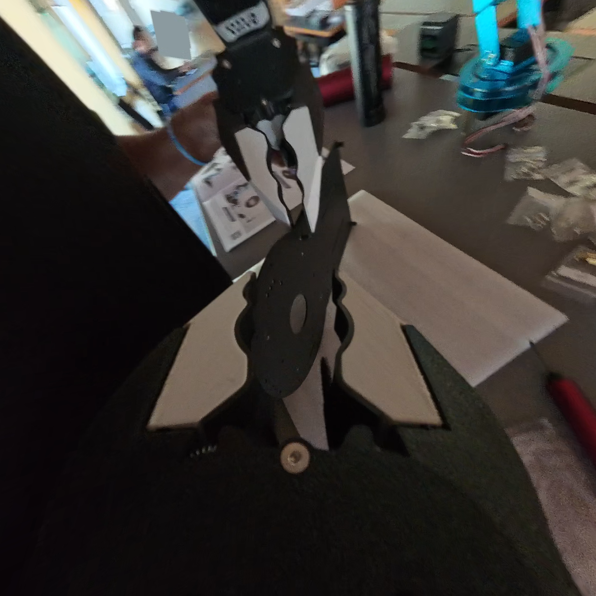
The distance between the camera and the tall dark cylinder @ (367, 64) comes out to 43.5 centimeters.
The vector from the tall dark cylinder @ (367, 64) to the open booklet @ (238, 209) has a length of 34.3 centimeters.
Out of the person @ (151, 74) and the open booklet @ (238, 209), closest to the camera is the open booklet.
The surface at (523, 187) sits 32.6 centimeters from the camera.
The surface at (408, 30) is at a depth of 68.9 centimeters.
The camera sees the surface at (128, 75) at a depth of 408.6 centimeters.
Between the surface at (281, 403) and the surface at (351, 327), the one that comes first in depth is the surface at (351, 327).
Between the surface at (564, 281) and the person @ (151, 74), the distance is 467.6 centimeters.
